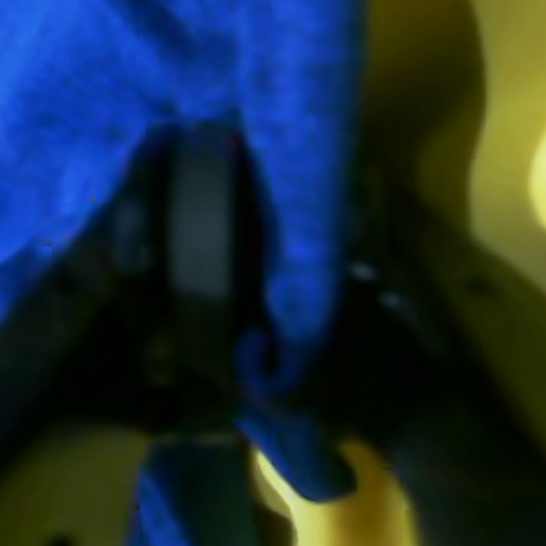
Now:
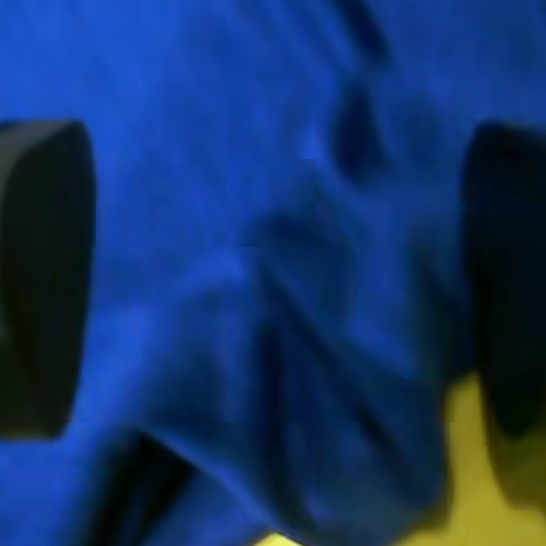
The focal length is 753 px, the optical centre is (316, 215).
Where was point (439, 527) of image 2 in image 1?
moved
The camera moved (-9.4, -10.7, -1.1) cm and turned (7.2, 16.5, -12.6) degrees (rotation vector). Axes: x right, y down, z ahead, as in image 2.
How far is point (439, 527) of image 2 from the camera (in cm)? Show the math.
Same point in image 1: it moved, so can't triangulate
Depth ≈ 14.8 cm
